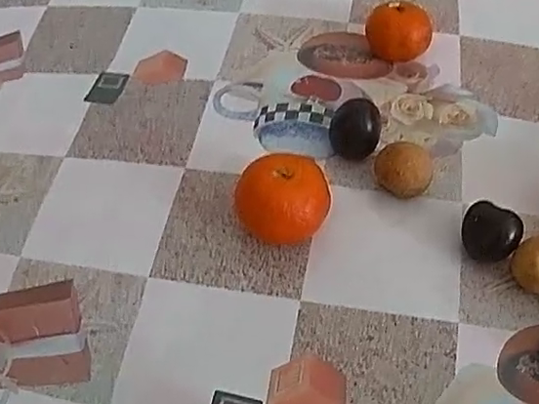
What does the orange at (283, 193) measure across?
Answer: Approximately 39 millimeters.
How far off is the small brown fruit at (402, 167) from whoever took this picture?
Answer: Its depth is about 250 millimeters.
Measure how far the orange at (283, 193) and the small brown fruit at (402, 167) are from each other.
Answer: That's roughly 56 millimeters.
